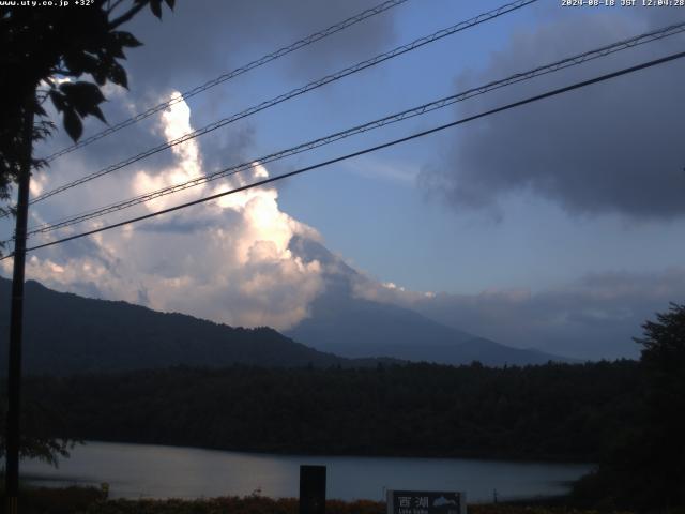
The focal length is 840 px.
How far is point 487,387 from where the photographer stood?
6231 centimetres

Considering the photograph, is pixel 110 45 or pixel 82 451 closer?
pixel 110 45

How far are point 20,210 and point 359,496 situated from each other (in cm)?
1559

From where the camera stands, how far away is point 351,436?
197 ft

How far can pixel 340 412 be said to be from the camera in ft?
205

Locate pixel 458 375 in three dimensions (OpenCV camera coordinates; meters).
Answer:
(9.78, 9.96, 70.81)

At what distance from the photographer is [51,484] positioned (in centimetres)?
2667

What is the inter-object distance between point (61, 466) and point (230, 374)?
121 ft

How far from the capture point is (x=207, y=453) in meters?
52.9

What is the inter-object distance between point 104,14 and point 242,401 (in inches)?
2494

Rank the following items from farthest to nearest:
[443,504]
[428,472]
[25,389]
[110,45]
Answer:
[428,472]
[25,389]
[443,504]
[110,45]

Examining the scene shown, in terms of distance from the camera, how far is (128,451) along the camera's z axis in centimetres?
5044

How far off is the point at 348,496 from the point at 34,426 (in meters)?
11.7

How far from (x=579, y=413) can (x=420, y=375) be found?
2012 centimetres

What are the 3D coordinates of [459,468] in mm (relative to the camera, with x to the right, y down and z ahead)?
(6035, 10885, 43312)

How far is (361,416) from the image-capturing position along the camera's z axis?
204ft

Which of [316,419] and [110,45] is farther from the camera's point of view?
[316,419]

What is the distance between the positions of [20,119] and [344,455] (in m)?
51.3

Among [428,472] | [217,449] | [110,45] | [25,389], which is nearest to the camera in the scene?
[110,45]

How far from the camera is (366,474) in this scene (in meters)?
37.2

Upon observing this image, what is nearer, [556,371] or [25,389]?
[25,389]

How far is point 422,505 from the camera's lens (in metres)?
12.1

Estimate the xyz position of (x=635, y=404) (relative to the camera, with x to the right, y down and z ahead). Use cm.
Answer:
(1329, 668, 3819)
